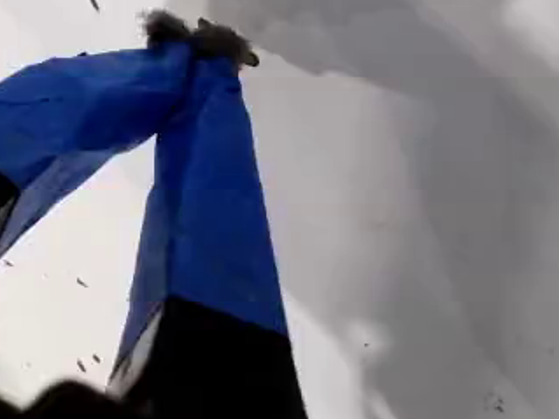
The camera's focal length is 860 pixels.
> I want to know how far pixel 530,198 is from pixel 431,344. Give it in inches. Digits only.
1.5
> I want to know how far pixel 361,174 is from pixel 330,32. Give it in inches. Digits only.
1.0
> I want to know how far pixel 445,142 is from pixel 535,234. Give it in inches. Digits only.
0.8
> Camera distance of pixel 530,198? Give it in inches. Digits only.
5.5
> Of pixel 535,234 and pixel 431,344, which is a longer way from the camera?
pixel 431,344
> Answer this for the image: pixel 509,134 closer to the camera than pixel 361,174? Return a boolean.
True
